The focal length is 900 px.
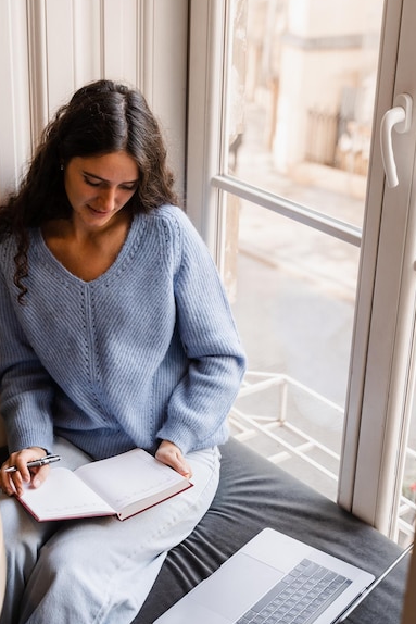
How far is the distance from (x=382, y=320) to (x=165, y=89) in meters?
0.75

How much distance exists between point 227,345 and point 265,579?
0.46 metres

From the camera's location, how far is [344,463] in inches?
71.8

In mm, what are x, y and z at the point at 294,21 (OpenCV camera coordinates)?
(172, -575, 1773)

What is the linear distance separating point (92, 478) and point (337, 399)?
62 centimetres

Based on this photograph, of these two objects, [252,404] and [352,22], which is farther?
[252,404]

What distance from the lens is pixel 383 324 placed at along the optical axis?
5.41ft

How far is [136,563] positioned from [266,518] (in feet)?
1.02

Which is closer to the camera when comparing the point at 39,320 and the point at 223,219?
the point at 39,320

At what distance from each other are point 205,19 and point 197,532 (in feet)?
3.54

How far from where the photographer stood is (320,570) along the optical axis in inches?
64.6

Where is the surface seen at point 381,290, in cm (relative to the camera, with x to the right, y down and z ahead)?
(32, -4, 163)

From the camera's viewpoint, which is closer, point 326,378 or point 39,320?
point 39,320

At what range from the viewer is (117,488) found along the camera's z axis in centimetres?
164

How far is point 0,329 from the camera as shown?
1820mm

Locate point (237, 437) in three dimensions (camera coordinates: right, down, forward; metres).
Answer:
(0.07, 0.31, 2.22)

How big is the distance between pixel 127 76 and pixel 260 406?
840 millimetres

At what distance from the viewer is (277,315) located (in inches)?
112

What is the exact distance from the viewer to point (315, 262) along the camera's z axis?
6.98 feet

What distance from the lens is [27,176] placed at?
1.78 m

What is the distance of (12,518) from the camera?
1.61 metres
